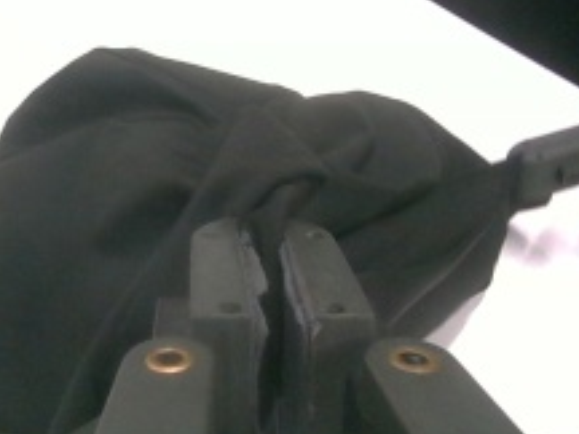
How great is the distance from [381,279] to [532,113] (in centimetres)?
32.7

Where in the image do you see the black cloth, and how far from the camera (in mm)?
(76, 221), 191 mm

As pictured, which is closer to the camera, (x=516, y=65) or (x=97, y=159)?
(x=97, y=159)

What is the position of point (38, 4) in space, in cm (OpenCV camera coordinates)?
(-14.9, -12.7, 33.0)

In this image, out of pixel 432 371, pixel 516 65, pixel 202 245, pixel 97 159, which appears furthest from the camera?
pixel 516 65

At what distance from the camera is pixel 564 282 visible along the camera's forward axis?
0.317m

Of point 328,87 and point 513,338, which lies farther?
point 328,87

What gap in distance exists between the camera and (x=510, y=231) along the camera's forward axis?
0.333 meters

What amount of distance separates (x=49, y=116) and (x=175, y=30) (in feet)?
0.544

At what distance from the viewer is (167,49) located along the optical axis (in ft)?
1.126

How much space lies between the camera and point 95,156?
8.17 inches

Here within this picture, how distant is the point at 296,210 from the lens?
14.4 centimetres

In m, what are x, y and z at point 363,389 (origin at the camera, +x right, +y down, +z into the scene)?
(0.009, 0.021, 0.072)

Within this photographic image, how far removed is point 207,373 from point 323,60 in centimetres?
36.2

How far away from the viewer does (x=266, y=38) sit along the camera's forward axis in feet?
1.307

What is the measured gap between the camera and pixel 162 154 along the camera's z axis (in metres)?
0.213

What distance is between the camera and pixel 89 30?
1.074 feet

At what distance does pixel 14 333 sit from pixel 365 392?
0.134 meters
